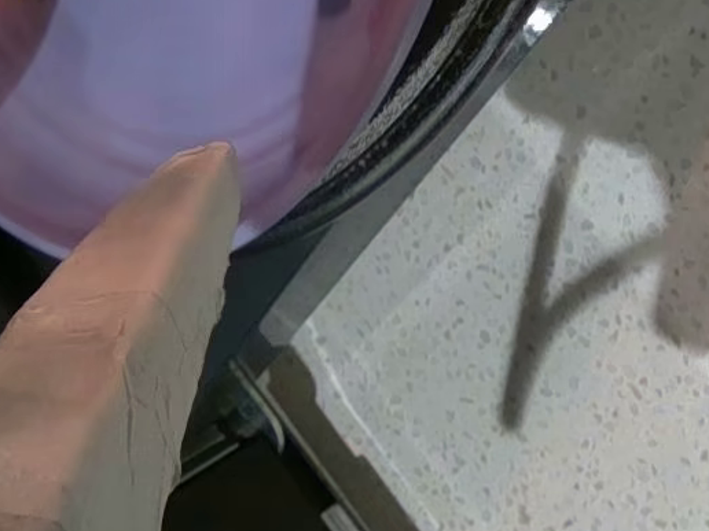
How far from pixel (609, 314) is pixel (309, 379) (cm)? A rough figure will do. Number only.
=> 11
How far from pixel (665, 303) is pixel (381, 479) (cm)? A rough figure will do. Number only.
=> 12
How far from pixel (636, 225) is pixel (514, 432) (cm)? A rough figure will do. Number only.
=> 7
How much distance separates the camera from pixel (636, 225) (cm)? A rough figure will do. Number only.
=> 20
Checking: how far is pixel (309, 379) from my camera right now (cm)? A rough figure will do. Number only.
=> 29
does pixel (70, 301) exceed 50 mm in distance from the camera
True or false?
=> True.
